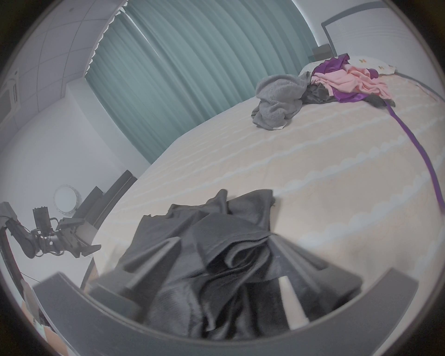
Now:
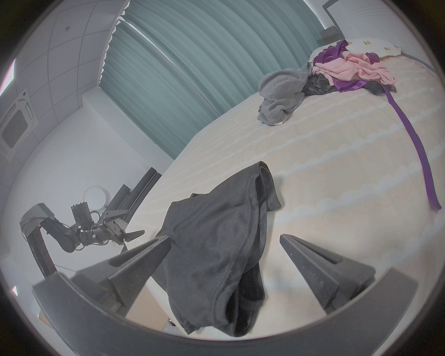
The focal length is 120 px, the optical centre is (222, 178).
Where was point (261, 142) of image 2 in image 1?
[259, 146]
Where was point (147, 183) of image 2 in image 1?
[121, 187]
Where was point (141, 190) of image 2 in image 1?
[114, 195]
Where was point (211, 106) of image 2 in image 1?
[197, 111]
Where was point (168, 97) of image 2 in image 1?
[153, 96]
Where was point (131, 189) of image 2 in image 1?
[104, 192]
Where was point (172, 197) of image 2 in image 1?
[146, 206]
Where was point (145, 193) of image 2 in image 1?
[118, 198]
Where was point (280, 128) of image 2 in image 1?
[281, 132]
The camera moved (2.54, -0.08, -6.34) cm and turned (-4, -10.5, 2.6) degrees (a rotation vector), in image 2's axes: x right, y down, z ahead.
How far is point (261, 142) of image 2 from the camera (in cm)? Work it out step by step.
Match in image 1: (259, 146)
Lens distortion: small
Without the rotation = (259, 146) rotated by (4, 10.5, -2.6) degrees = (284, 132)
Shift in x = 284 - 261 = 23 px
Pixels from centre = 284 - 222 = 62 px
Depth = (focal length * move right - pixels from centre * move ahead) / shift = (120 * 2.54 - 62 * (-6.34)) / 23 = (304.8 - (-393.08)) / 23 = 697.88 / 23 = 30.3 cm
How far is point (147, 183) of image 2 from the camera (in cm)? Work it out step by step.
Match in image 1: (121, 187)
Lens distortion: too large to triangulate
Depth by eye ~ 218.3 cm
